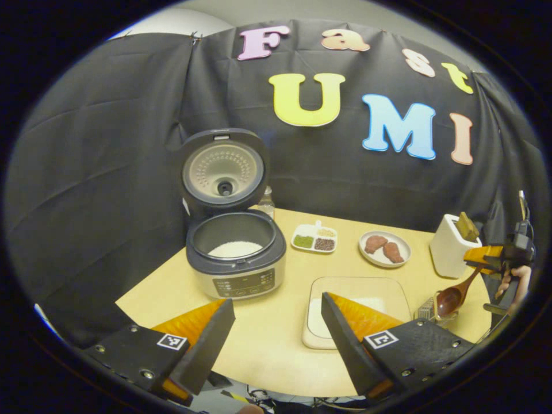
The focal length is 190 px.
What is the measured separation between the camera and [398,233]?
721 millimetres

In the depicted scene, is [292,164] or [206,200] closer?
[206,200]

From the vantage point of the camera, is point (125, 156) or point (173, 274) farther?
point (125, 156)

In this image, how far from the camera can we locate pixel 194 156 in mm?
394

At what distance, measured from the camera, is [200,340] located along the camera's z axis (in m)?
0.068

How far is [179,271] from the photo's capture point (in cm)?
50.3

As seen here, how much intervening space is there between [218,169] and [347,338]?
47.8 cm

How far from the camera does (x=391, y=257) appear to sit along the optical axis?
0.540 metres

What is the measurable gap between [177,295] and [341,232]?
673 mm

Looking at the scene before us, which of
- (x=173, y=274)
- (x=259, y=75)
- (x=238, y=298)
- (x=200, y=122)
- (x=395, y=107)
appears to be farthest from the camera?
(x=200, y=122)

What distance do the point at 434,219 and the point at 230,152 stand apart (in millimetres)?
1046

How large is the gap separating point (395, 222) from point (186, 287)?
3.206 feet

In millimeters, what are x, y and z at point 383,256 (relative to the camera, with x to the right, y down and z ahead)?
(391, 200, 566)

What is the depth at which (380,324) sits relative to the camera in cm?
7.5

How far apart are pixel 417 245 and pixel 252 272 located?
2.367ft

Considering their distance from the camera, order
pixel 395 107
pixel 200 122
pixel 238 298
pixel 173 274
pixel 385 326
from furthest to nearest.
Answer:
pixel 200 122 → pixel 395 107 → pixel 173 274 → pixel 238 298 → pixel 385 326

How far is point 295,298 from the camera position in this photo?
42.9cm

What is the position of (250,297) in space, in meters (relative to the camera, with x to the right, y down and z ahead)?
(-0.067, 0.265, 0.419)

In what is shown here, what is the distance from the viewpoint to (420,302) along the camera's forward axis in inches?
13.43

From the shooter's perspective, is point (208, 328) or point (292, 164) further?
point (292, 164)

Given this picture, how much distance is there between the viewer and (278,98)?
73.6 cm

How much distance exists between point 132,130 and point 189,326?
1008 mm

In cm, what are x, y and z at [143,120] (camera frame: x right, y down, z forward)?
(-68.5, -51.7, 66.4)
